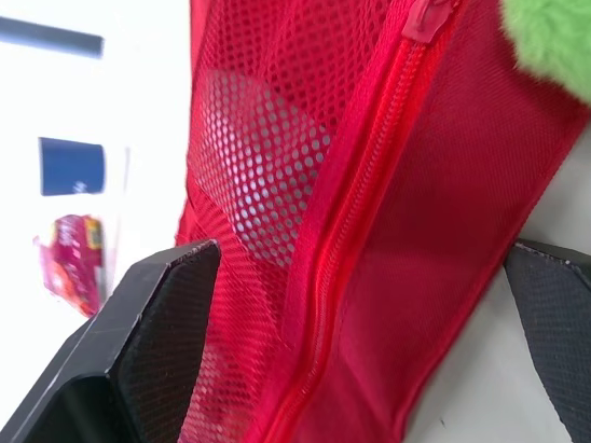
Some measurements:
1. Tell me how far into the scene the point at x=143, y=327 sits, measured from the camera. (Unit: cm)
That's 6.4 cm.
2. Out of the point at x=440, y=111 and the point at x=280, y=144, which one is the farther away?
The point at x=280, y=144, I'd say.
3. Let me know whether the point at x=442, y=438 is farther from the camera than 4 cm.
yes
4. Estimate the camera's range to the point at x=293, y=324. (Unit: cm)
Looks like 11.2 cm.
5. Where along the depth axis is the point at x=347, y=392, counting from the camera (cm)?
Roughly 11.5 cm.
